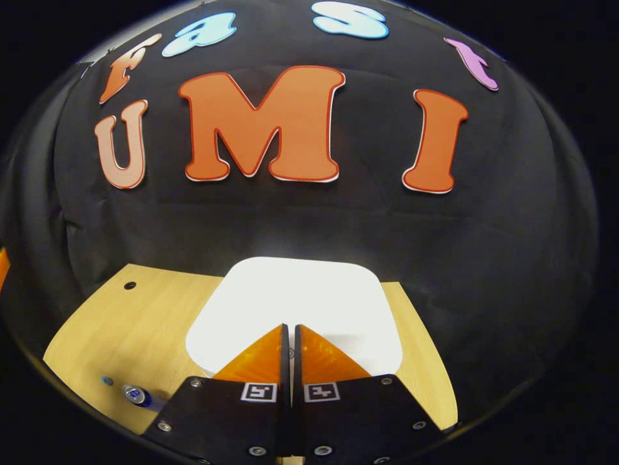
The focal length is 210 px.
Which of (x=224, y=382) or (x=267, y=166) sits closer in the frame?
(x=224, y=382)

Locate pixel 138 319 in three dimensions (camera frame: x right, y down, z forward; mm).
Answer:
(-463, 270, 371)

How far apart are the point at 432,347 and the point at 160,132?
85.8 centimetres

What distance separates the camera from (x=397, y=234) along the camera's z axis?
49.0 cm

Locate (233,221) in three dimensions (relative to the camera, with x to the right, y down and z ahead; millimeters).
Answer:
(-181, -32, 473)

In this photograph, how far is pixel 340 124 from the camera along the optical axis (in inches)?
13.61

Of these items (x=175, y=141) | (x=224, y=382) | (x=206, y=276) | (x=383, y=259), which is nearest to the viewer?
(x=224, y=382)

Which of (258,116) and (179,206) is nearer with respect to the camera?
(258,116)

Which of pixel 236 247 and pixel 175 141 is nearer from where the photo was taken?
pixel 175 141

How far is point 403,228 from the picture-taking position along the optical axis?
1.570 feet

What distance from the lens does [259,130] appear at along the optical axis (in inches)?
13.60

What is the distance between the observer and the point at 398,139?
35.6 cm

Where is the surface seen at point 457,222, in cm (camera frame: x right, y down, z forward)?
(40.2, -3.4, 45.3)

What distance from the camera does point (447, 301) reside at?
535mm

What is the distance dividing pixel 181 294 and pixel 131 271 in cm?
31.9

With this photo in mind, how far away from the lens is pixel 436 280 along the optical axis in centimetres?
56.6

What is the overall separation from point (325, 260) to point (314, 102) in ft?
1.38

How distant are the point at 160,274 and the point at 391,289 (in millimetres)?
790

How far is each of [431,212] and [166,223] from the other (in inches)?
27.90

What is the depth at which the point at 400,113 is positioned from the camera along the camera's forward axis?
1.059 ft

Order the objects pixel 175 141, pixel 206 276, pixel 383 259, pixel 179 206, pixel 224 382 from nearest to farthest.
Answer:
pixel 224 382 < pixel 175 141 < pixel 179 206 < pixel 383 259 < pixel 206 276

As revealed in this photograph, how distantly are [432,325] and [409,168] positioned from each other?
1.971 feet

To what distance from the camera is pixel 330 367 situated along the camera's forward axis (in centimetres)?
8.5
